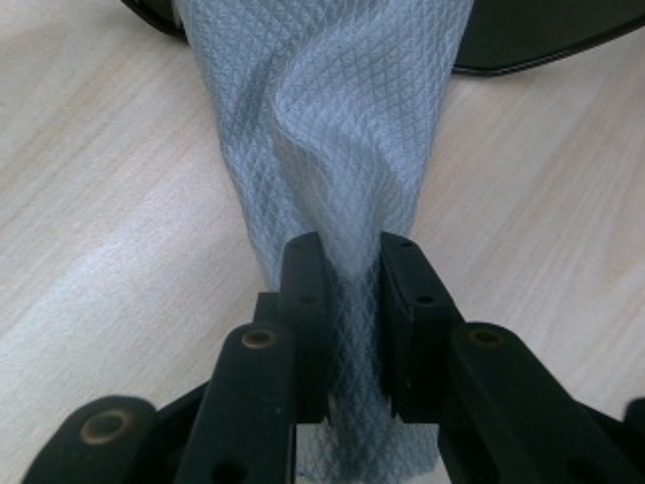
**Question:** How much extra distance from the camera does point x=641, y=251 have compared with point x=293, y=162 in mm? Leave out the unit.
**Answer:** 53

